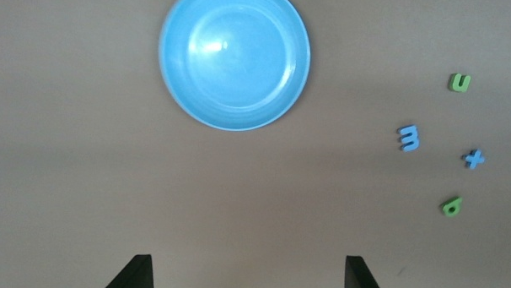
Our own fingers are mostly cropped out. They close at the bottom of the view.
### Give me the in-plane correction for aiming the gripper at the blue plate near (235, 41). [m] Roughly is fine. Positive means left and up.
(+0.04, +0.19)

### What distance along the pointing axis separates the jaws from the blue plate? [m] Roughly is fine.
0.30

